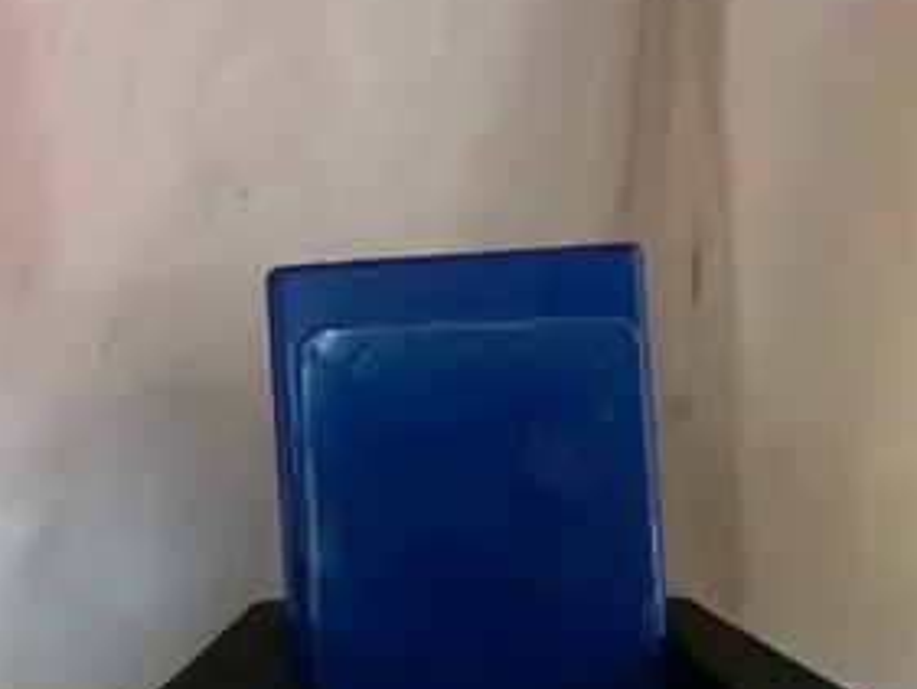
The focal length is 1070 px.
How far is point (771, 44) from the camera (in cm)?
13.1
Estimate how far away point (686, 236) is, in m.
0.127
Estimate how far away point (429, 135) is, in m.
0.126
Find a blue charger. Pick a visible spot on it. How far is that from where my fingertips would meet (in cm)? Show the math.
Where the fingertips would meet: at (503, 658), depth ≈ 10.9 cm
Blue charger: at (458, 360), depth ≈ 9.4 cm
Forward = object depth − fingertip depth = 9.4 − 10.9 = -1.5 cm
Right of the fingertips ≈ -0.5 cm
Down from the fingertips ≈ -2.9 cm
Straight-line distance = √(forward² + right² + down²) = √((-1.5)² + (-0.5)² + (-2.9)²) = 3.3 cm
